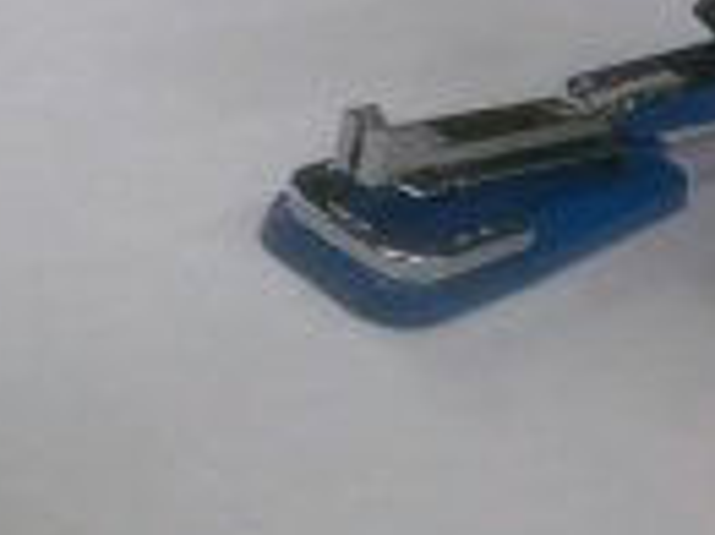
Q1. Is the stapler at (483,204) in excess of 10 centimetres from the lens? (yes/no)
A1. yes

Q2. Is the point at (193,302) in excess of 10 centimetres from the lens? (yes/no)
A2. yes

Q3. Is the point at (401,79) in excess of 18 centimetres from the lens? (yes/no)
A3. yes

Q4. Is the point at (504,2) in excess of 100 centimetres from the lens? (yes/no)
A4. no

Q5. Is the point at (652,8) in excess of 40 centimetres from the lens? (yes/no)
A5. yes

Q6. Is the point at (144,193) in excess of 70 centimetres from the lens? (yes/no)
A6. no

